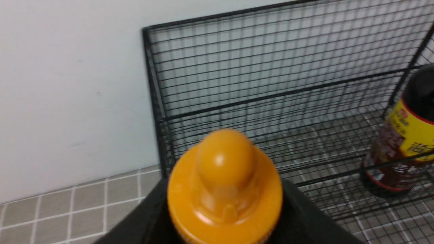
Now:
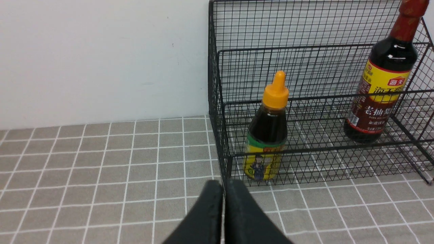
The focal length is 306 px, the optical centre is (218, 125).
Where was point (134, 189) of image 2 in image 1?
out of view
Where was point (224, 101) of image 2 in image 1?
hidden
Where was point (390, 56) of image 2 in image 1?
out of view
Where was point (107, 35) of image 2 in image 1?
out of view
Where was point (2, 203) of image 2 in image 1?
out of view
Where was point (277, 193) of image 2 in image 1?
out of view
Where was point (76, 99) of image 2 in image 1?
out of view
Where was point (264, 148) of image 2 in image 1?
out of view
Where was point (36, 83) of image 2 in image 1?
out of view
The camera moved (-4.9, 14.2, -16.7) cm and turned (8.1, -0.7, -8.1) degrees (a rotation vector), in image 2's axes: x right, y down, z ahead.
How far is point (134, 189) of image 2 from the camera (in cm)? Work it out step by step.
Same point in image 1: out of view, so can't triangulate
Estimated depth ≈ 48.6 cm
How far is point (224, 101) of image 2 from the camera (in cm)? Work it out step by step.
Same point in image 1: hidden, so can't triangulate
Estimated depth ≈ 62.0 cm
